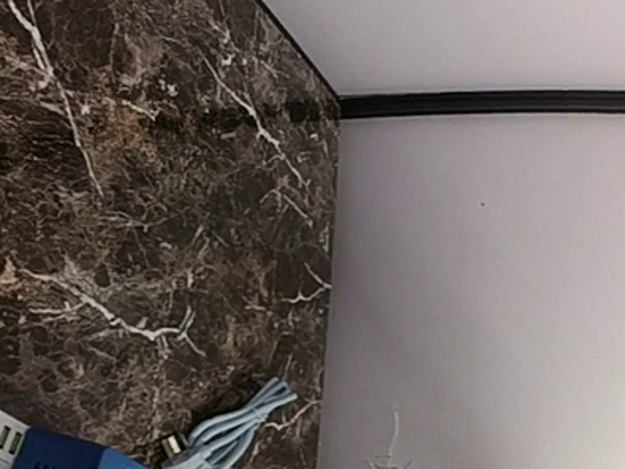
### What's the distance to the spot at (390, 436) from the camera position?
About 83 centimetres.

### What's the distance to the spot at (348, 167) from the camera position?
About 94 centimetres.

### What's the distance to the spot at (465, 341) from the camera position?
About 82 centimetres.

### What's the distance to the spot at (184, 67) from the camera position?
About 45 centimetres.

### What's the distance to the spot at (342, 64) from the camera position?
About 80 centimetres.

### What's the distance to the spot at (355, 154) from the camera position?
About 94 centimetres.

